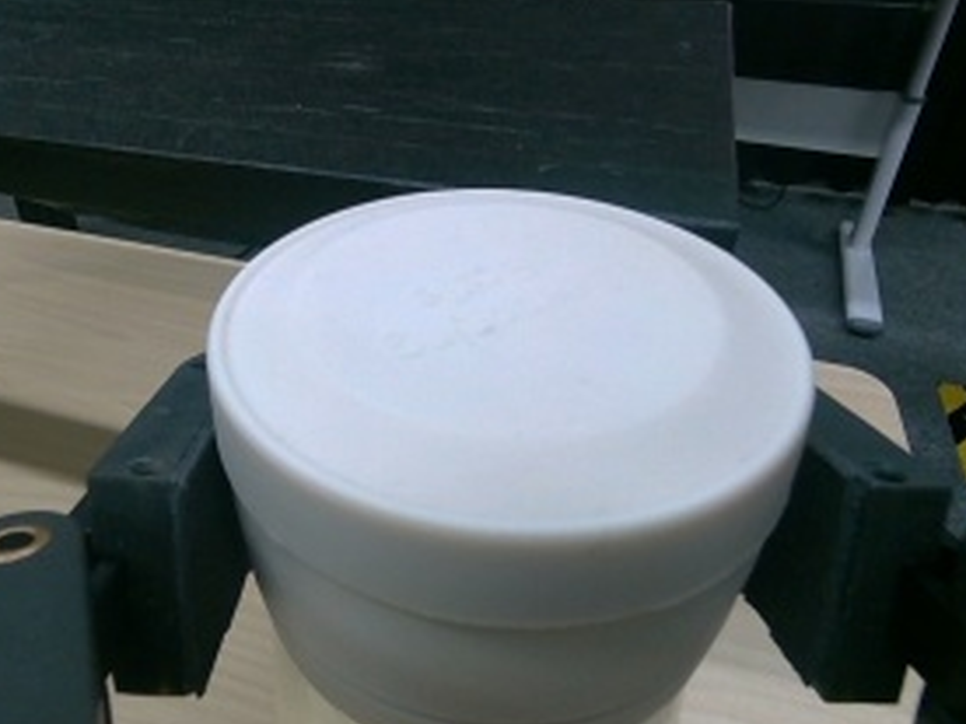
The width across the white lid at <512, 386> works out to 53 millimetres.
